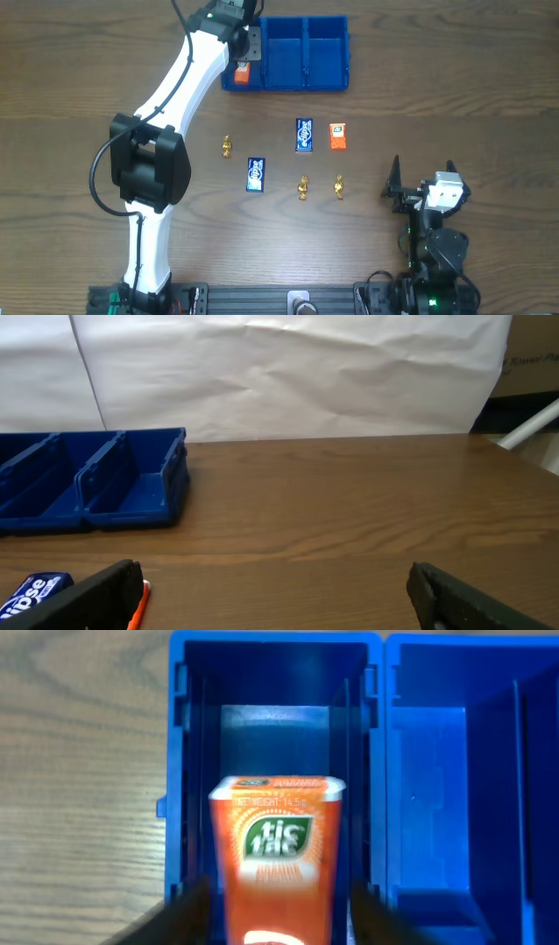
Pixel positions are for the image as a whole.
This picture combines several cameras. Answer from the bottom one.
Q: Fingertips to the orange box seen at (275,850), what's the distance? Answer in a sentence.
A: It measures 1.6 centimeters.
